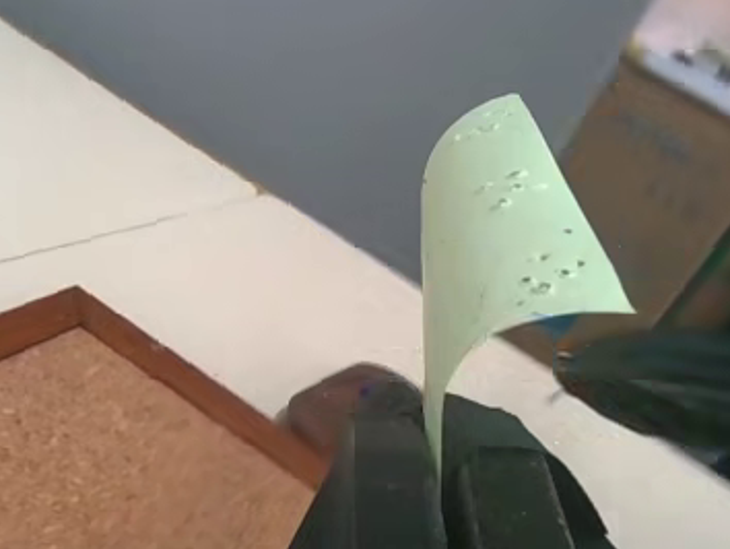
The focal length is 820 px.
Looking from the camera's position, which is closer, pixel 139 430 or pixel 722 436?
pixel 722 436

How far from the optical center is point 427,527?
6.3 centimetres

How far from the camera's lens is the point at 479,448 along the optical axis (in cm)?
7.4

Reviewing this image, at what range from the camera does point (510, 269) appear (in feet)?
0.28

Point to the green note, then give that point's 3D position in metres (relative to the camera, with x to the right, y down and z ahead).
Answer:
[510,256], at (0.016, -0.002, 0.089)

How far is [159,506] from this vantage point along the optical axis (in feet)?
0.76

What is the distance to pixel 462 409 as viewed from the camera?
0.08m

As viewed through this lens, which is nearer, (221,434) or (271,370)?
(221,434)

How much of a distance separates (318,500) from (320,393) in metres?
0.26

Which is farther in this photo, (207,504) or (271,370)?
(271,370)

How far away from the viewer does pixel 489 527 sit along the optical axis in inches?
2.51

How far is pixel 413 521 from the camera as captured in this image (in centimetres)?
6.4

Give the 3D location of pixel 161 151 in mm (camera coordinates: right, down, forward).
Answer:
(-133, -79, 535)

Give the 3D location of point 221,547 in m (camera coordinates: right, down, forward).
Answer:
(-0.042, 0.081, 0.229)

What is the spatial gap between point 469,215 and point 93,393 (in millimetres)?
198

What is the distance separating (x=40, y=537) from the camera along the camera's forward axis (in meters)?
0.20

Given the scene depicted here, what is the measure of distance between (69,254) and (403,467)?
1.042 ft
